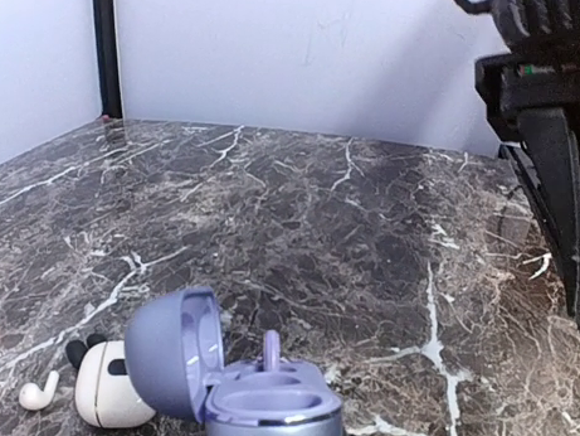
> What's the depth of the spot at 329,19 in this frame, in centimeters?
63.3 centimeters.
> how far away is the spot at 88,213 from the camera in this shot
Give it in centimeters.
40.0 centimeters.
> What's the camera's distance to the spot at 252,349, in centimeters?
24.6 centimeters.
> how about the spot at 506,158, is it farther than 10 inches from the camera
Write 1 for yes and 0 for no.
1
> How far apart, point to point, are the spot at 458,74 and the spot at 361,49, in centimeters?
15.6 centimeters.
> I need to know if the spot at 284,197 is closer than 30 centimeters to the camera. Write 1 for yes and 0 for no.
0
